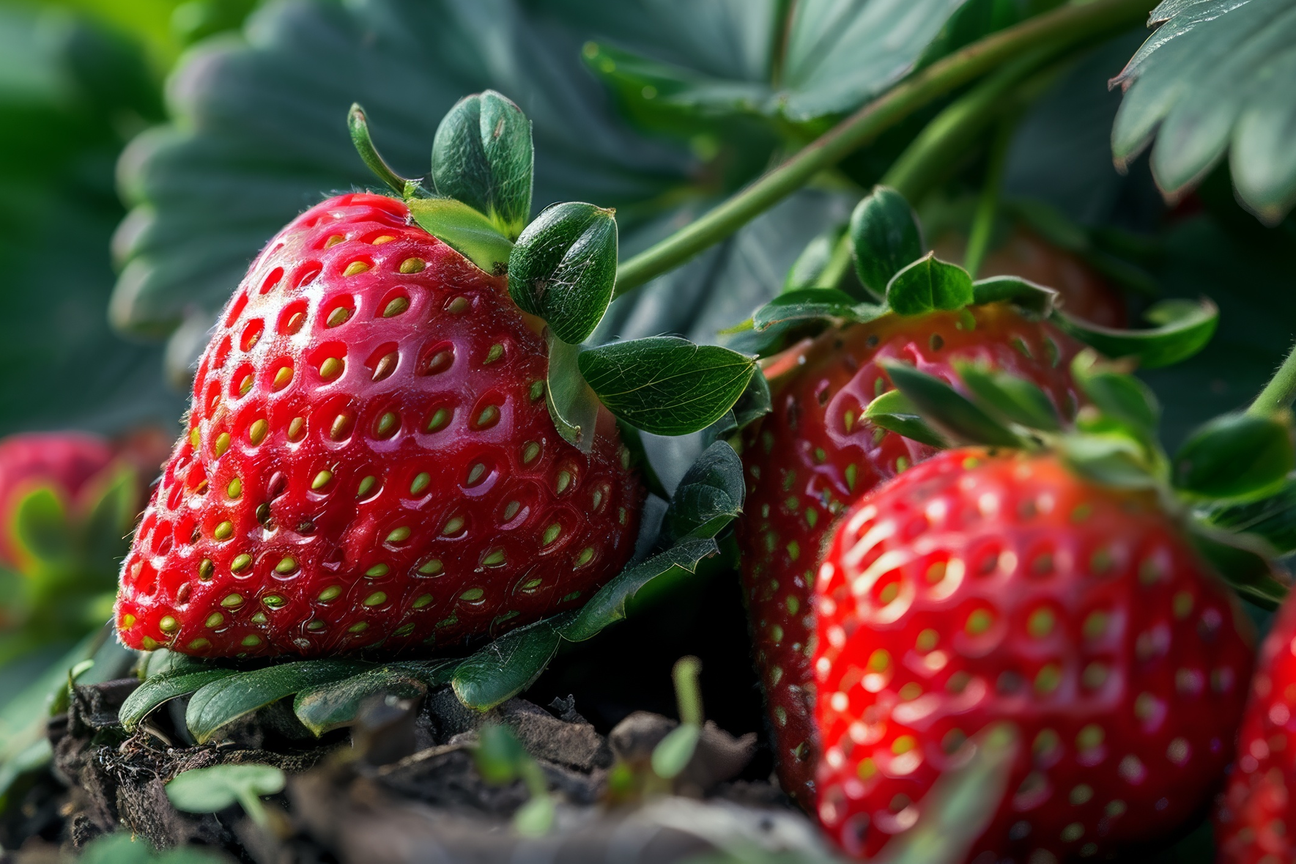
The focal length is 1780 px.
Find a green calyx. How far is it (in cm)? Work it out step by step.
Pixel: (951, 289)
Edges: (755, 310), (1214, 324)
Span in the image = √((1214 - 755)² + (324 - 310)²) = 459 px
Actual span ≈ 3.3 cm
Depth = focal length × actual span / span in the image = 1780 × 3.3 / 459 = 12.8 cm
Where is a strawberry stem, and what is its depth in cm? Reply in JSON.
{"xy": [901, 107], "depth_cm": 14.4}
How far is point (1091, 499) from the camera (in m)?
0.104
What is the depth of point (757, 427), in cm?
13.4
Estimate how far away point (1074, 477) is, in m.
0.105
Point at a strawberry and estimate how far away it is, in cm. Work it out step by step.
Pixel: (369, 461)
Edges: (117, 595), (588, 328)
Span in the image = √((588 - 117)² + (595 - 328)²) = 541 px
Actual span ≈ 3.8 cm
Depth = focal length × actual span / span in the image = 1780 × 3.8 / 541 = 12.5 cm
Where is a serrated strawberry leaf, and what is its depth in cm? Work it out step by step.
Pixel: (308, 146)
Edges: (126, 194), (575, 55)
Span in the image = √((575 - 126)² + (194 - 55)²) = 470 px
Actual span ≈ 4.6 cm
Depth = focal length × actual span / span in the image = 1780 × 4.6 / 470 = 17.4 cm
